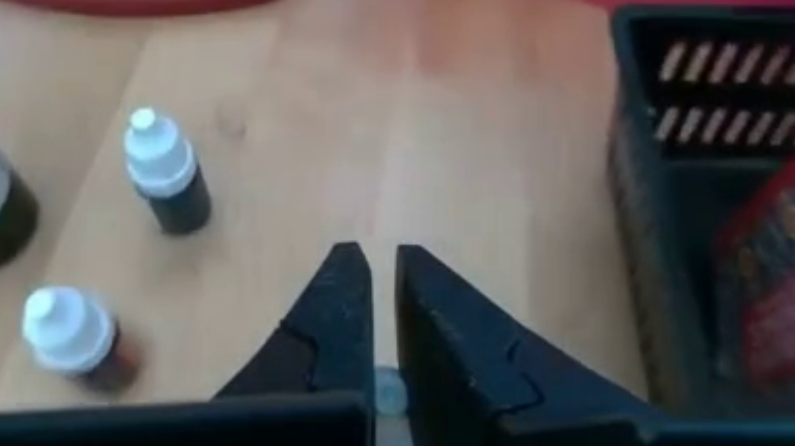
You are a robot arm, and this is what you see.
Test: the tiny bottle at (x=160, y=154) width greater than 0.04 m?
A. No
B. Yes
A.

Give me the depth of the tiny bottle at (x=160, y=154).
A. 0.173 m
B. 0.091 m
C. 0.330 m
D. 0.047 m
A.

